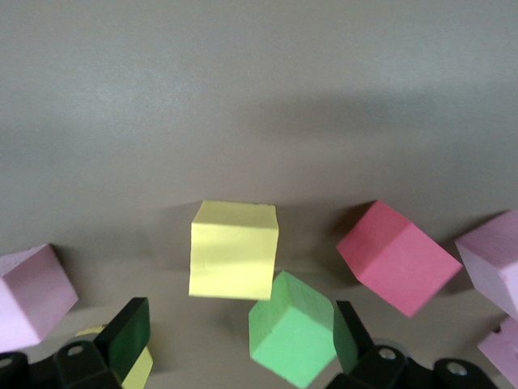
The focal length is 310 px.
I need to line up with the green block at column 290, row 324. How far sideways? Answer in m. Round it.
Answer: right: 0.03
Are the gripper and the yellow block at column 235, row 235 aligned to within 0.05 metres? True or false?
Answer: True
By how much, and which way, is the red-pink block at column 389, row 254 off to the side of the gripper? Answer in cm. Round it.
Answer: right: 11
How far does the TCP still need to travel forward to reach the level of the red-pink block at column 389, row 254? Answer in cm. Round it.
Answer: 8
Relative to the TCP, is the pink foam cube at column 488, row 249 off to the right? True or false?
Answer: True
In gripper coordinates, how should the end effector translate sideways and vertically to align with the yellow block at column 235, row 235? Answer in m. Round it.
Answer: left: 0.01 / up: 0.03
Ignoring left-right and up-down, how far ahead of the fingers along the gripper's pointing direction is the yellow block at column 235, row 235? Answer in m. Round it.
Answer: 0.07
